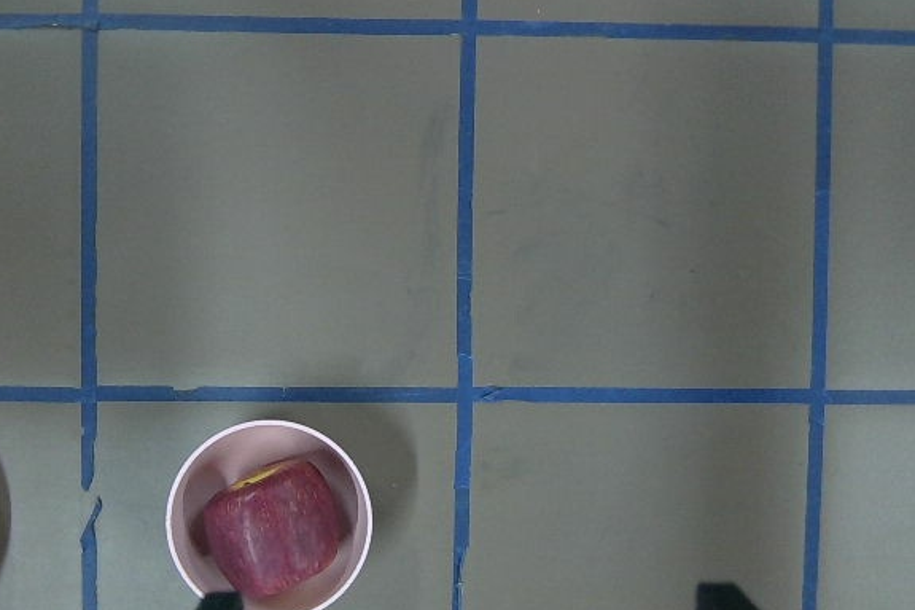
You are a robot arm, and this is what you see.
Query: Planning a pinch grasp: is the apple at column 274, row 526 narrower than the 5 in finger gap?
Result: yes
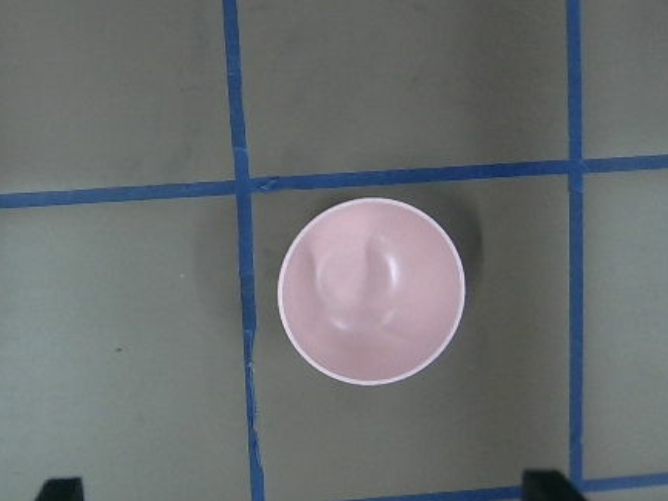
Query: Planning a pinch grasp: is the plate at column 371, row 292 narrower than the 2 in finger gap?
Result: no
